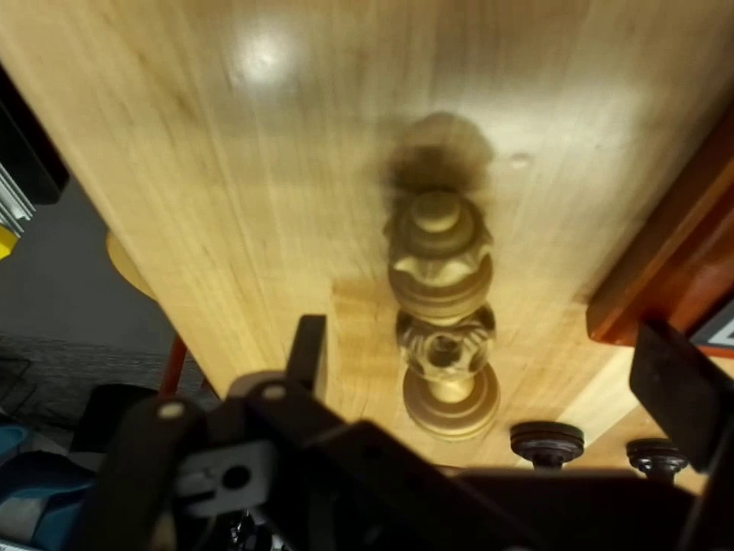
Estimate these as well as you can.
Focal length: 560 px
Prompt: Which is the more distant of the spot at [261, 501] and the spot at [355, 240]?
Response: spot at [355, 240]

Prompt: Which is the more distant of the spot at [38, 516] and the spot at [467, 281]?
Response: spot at [38, 516]

Prompt: Which is the more distant of the spot at [164, 408] and the spot at [209, 360]?
Response: spot at [209, 360]

